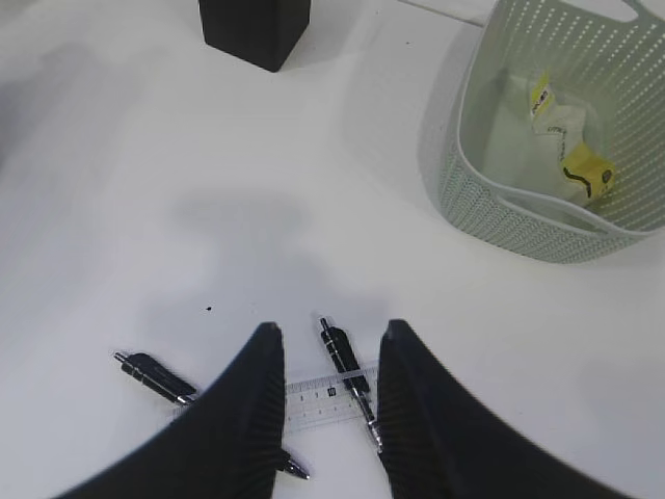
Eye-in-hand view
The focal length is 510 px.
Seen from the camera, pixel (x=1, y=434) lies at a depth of 317 mm.
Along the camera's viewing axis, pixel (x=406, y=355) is 98 mm out.
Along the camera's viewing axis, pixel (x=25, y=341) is 341 mm out.
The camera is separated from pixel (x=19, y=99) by 422 mm.
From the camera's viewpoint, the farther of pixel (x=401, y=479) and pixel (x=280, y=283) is pixel (x=280, y=283).
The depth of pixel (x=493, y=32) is 424 mm.
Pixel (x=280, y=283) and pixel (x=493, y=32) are 269 mm apart.
